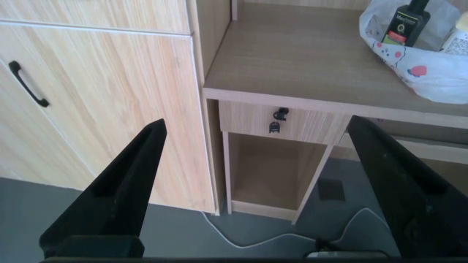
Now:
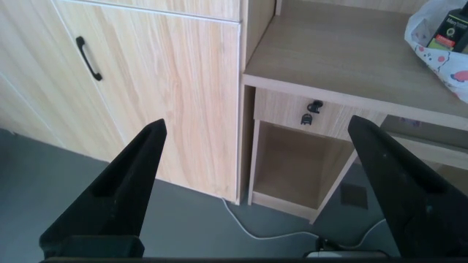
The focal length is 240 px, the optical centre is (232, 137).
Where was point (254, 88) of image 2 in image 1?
[216, 101]
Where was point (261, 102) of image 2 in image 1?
[226, 114]
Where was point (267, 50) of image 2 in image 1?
[226, 58]
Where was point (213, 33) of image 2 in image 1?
[164, 48]
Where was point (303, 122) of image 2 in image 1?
[271, 130]
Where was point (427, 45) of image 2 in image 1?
[382, 41]
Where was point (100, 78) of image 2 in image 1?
[46, 104]
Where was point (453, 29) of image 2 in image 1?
[402, 25]
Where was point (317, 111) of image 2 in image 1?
[284, 118]
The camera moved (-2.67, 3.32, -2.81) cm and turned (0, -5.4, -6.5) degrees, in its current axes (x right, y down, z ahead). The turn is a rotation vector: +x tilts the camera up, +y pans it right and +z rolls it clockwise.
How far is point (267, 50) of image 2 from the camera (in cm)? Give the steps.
Same point in image 1: (226, 58)
Lens distortion: small
With the camera's turn undone = (226, 58) rotated by (0, 5.4, 6.5) degrees = (258, 59)
Shift in x = 258 − 267 = -9 px, too small to triangulate
Depth ≈ 60.0 cm
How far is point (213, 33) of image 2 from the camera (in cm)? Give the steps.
Same point in image 1: (164, 48)
Lens distortion: small
With the camera's turn undone = (164, 48) rotated by (0, 5.4, 6.5) degrees = (198, 44)
Shift in x = 198 − 213 = -15 px
Pixels from centre = 198 − 232 = -34 px
Depth = (focal length × move right − pixels from centre × move ahead) / shift = (240 × (-2.67) − (-34) × (-2.81)) / (-15) = (-640.8 − 95.54) / (-15) = -736.34 / (-15) = 49.1 cm
